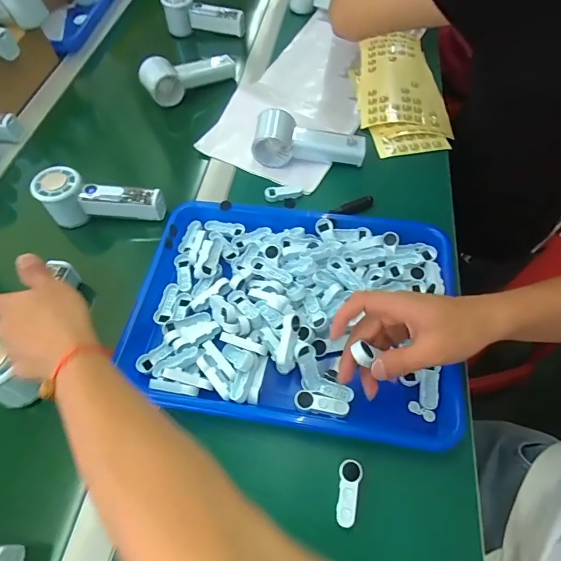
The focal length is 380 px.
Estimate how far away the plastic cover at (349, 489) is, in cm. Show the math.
Edges: (351, 459), (346, 529)
Actual size: about 6.0 cm
Size in the image = sqrt((351 - 346)^2 + (529 - 459)^2) = 70 px
Depth = focal length * actual size / size in the image = 380 * 6.0 / 70 = 32.6 cm
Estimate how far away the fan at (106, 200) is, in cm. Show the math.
Edges: (30, 184), (164, 218)
Actual size: about 18.1 cm
Size in the image = sqrt((164 - 30)^2 + (218 - 184)^2) = 138 px
Depth = focal length * actual size / size in the image = 380 * 18.1 / 138 = 49.8 cm
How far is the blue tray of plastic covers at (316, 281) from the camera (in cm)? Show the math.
Edges: (121, 335), (465, 391)
Actual size: about 37.2 cm
Size in the image = sqrt((465 - 121)^2 + (391 - 335)^2) = 349 px
Depth = focal length * actual size / size in the image = 380 * 37.2 / 349 = 40.5 cm
